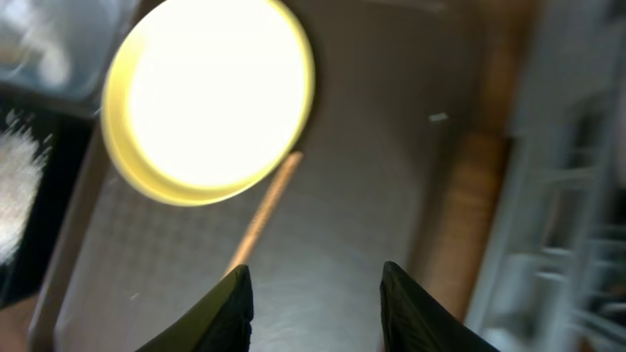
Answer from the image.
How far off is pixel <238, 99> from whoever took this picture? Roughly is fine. 27 cm
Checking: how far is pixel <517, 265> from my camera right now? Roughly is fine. 16 cm
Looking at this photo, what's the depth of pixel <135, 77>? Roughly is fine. 29 cm
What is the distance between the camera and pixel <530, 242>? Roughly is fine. 16 cm
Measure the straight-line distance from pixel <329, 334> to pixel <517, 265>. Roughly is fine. 14 cm
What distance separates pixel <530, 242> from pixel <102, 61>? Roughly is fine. 37 cm
